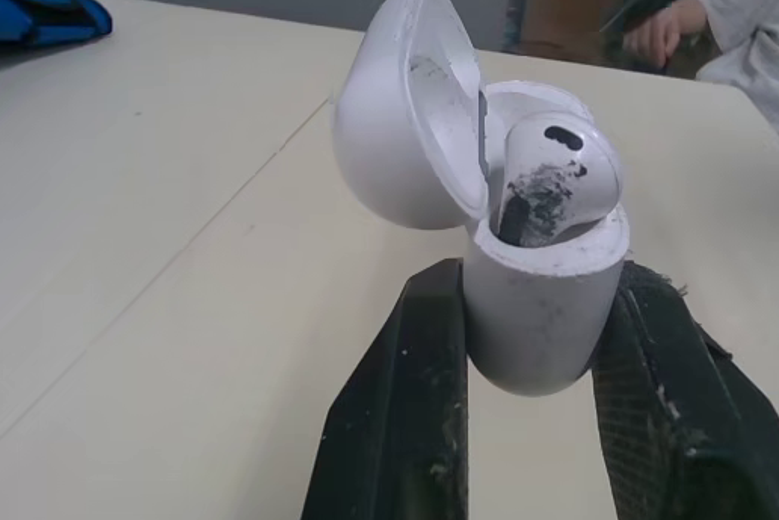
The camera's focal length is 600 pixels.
The white earbud has a width of 14 mm.
The white earbud appears at a camera distance of 68 mm.
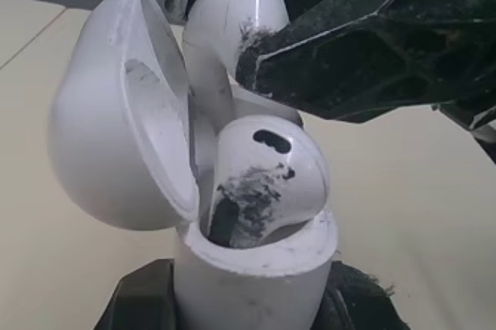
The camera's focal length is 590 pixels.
The white earbud seen at x=273, y=182 appears at a camera distance of 67 mm.
